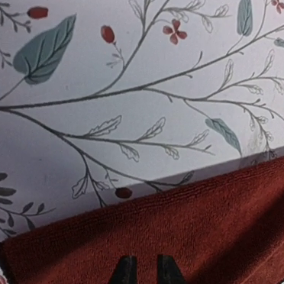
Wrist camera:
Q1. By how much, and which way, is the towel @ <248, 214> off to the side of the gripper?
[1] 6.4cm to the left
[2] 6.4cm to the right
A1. [2]

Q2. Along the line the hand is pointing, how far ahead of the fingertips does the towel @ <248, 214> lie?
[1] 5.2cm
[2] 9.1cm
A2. [1]

